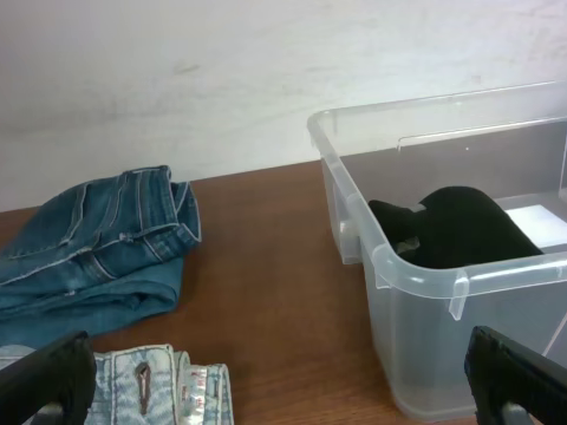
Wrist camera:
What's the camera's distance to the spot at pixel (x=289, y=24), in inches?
Its depth is about 20.9 inches.
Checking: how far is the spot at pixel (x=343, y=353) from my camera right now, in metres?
0.299 metres or so.
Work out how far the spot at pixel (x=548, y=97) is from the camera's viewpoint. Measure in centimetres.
The spot at pixel (x=548, y=97) sits about 40.2 centimetres away.
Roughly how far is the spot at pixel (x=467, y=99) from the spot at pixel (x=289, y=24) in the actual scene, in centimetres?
The distance is about 27.0 centimetres.
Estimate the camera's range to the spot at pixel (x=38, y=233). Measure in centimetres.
Looks like 43.7 centimetres.
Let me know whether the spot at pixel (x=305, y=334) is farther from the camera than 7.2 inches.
yep
